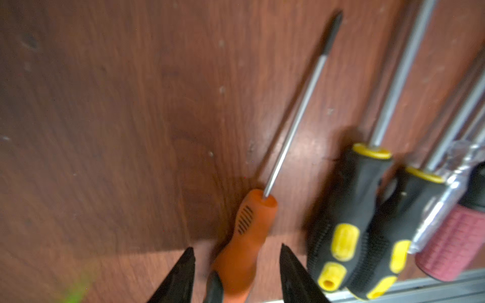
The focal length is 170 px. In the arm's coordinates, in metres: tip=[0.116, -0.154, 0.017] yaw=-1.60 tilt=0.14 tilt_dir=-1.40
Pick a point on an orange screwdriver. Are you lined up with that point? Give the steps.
Orange screwdriver: at (249, 230)
Going straight down, the gripper lands at: (239, 249)
Offset right in the image ≈ 0.005 m
Offset up in the image ≈ 0.016 m
Image right, in the arm's axes = (cos(yaw), sin(yaw)) = (cos(-1.60), sin(-1.60)) = (-0.029, -1.000)
Image up, in the arm's axes = (-sin(yaw), cos(yaw)) = (1.000, -0.029)
Move = offset right × image right + offset up × image up = 0.005 × (-0.029, -1.000) + 0.016 × (1.000, -0.029) = (0.016, -0.005) m
New position = tip + move = (0.116, -0.154) + (0.016, -0.005) = (0.132, -0.159) m
Length of the move = √(0.016² + (-0.005)²) = 0.017 m
Lined up (within 0.02 m)? 0.017 < 0.02, so yes
